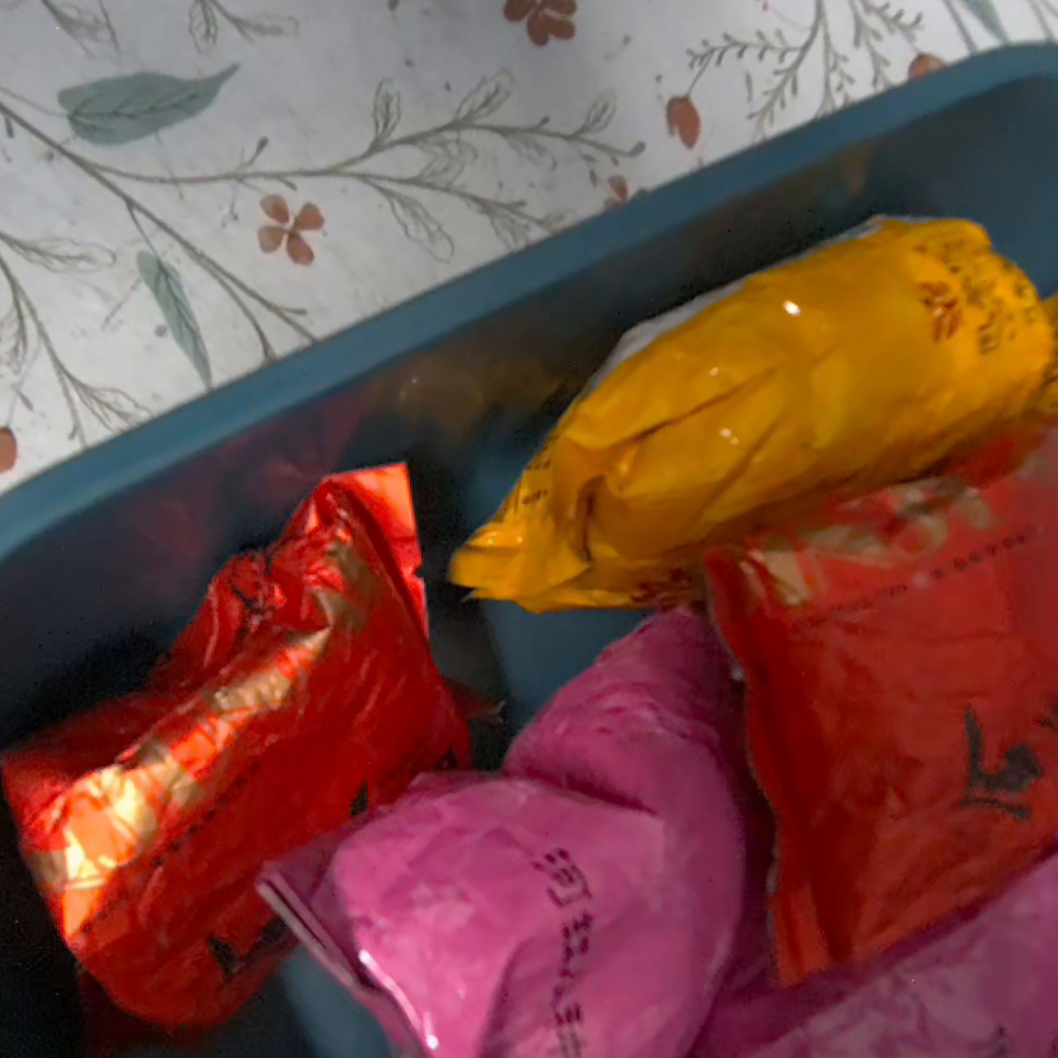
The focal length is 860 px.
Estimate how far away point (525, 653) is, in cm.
16.7
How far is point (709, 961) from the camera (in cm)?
10.3
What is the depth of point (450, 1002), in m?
0.08
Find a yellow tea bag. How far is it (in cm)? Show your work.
Position in the image: (819, 378)
Edges: (455, 580), (1016, 267)
Apparent size = √((1016 − 455)² + (580 − 267)²) = 642 px
Actual size ≈ 9.7 cm
Distance = focal length × actual size / apparent size = 860 × 9.7 / 642 = 13.0 cm
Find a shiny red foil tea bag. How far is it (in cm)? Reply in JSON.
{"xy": [292, 712], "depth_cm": 11.1}
